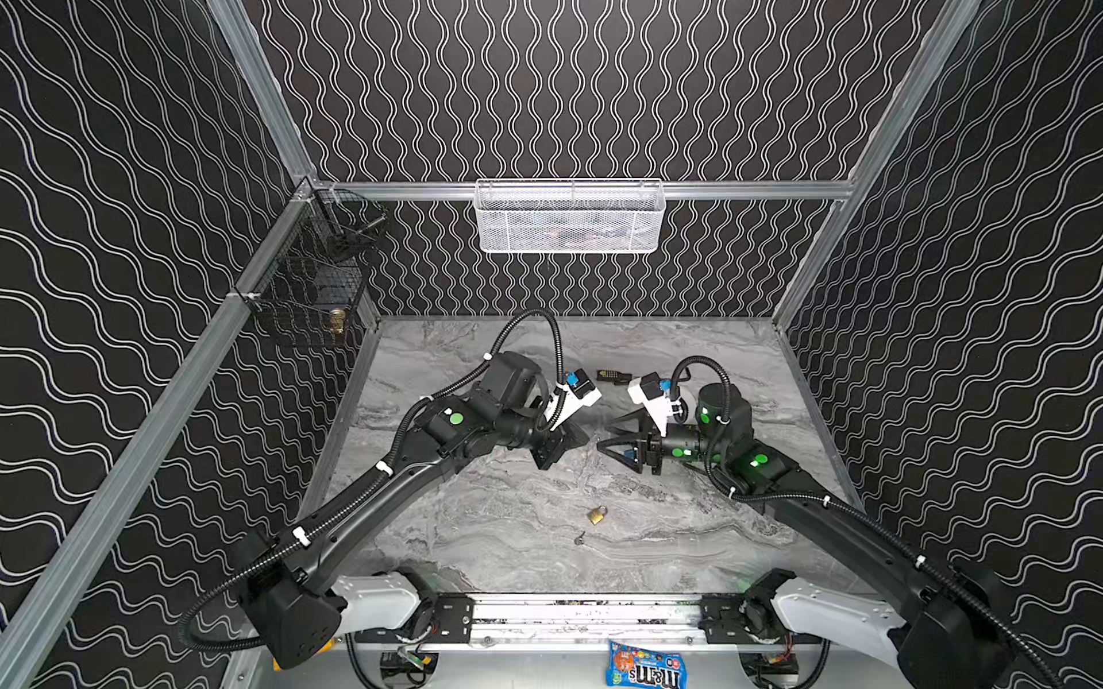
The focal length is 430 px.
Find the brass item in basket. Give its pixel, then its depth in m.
(336, 314), 0.824 m
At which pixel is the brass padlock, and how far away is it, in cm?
(596, 515), 86.4 cm
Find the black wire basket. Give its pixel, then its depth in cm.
(309, 282), 95.1 cm
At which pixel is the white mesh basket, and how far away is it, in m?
(554, 216), 1.291 m
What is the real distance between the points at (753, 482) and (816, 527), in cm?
8.2
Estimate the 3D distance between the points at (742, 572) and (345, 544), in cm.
71.6
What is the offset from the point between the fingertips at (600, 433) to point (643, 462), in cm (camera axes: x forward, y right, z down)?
-6.6, 5.9, 3.4
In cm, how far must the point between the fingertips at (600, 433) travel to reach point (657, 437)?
10.9
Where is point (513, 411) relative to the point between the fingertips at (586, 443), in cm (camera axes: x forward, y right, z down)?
-10.5, -11.0, -6.4
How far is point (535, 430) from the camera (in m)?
0.604
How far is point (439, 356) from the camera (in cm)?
113.7
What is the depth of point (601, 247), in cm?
92.2
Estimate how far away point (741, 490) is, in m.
0.570
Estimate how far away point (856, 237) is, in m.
0.953
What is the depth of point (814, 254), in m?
1.065
